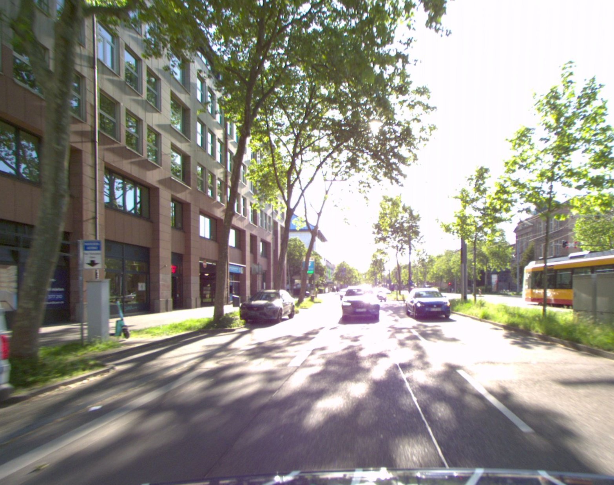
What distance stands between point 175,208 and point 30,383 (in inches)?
858

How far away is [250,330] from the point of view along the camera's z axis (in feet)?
46.8

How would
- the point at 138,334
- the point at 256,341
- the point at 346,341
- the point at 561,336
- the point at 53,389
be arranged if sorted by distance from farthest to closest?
1. the point at 138,334
2. the point at 256,341
3. the point at 346,341
4. the point at 561,336
5. the point at 53,389

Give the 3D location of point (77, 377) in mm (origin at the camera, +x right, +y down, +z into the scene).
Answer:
(-4094, 2494, 6927)

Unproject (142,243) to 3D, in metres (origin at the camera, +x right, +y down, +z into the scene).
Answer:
(-8.85, 0.25, 21.60)

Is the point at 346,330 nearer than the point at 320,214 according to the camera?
Yes

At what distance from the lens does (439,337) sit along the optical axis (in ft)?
30.2

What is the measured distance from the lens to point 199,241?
90.0ft

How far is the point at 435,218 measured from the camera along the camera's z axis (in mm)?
21932

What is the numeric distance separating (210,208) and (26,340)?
2360 centimetres

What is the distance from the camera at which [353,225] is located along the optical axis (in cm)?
2783

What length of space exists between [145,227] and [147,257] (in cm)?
171

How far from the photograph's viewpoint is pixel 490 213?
1943cm

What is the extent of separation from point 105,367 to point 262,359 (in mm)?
3265

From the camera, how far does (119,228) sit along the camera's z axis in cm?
1987

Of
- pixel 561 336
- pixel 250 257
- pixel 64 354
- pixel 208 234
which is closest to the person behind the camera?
pixel 561 336

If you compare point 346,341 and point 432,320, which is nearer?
point 346,341

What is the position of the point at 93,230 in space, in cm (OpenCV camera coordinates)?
(-907, -34, 1738)

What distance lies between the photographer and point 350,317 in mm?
19626

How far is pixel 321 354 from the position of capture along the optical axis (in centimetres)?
886

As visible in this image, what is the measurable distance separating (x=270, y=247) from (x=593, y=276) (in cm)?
3877

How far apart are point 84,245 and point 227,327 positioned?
18.3ft

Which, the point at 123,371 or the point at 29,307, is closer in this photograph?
the point at 29,307
